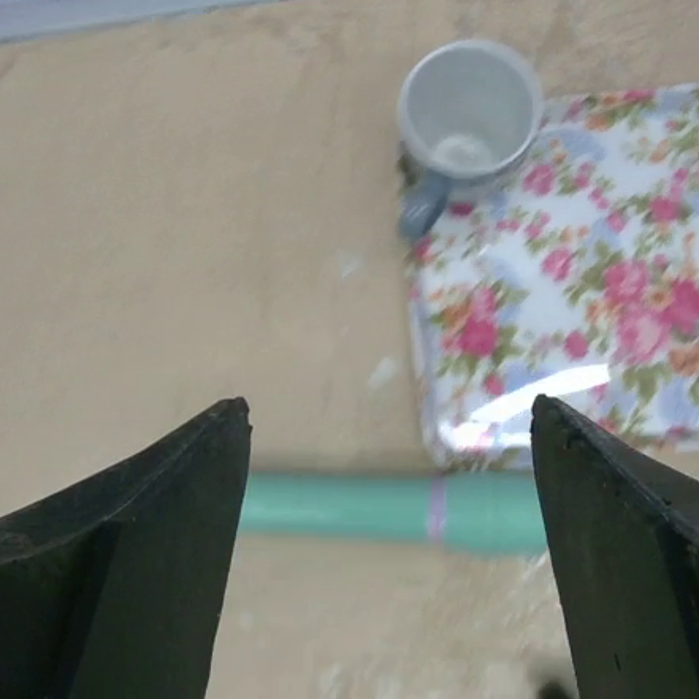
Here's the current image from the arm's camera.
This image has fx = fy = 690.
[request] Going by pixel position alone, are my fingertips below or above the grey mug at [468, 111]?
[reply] In the camera image, the fingertips are below the grey mug at [468, 111].
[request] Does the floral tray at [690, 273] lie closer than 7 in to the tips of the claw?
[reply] No
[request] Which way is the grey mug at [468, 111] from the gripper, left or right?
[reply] Right, as far as I can tell.
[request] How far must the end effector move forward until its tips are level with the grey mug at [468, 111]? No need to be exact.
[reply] 0.23 m.
